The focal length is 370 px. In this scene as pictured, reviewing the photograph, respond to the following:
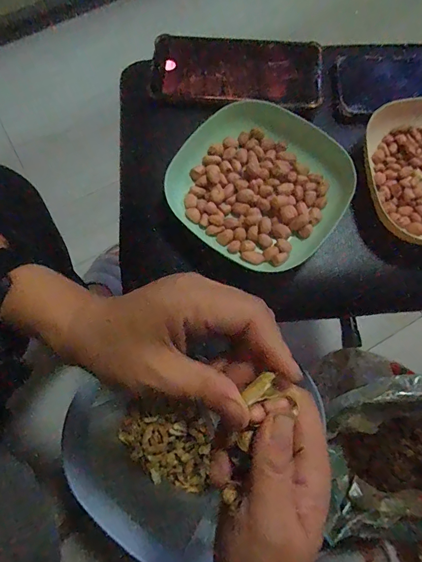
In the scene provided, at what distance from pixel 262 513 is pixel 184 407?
40.8 cm

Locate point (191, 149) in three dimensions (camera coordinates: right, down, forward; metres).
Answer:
(-0.017, -0.112, 0.313)

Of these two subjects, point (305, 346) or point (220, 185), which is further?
point (305, 346)

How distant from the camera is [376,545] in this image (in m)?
0.605

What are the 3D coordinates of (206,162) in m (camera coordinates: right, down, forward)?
(-0.004, -0.105, 0.326)

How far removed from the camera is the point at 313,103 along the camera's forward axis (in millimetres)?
339

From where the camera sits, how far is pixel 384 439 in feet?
2.050

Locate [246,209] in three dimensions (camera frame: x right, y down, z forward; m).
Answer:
(0.030, -0.061, 0.315)

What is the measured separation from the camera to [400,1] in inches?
44.14

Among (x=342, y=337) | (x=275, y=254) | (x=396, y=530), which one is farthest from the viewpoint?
(x=342, y=337)

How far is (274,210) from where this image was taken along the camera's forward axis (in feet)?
1.018

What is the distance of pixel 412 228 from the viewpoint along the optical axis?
0.314 metres

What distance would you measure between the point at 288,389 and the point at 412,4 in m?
1.425

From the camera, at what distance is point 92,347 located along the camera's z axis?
20.9 cm

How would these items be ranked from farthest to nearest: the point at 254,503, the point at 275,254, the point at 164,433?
the point at 164,433
the point at 275,254
the point at 254,503

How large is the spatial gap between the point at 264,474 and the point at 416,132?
323 mm

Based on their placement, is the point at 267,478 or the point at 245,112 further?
the point at 245,112

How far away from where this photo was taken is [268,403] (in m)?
0.194

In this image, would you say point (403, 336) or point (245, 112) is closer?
point (245, 112)

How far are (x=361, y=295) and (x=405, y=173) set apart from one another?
0.379 feet

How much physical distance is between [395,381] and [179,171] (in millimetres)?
348

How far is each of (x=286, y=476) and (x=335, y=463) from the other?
1.190ft

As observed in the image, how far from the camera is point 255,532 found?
6.93 inches
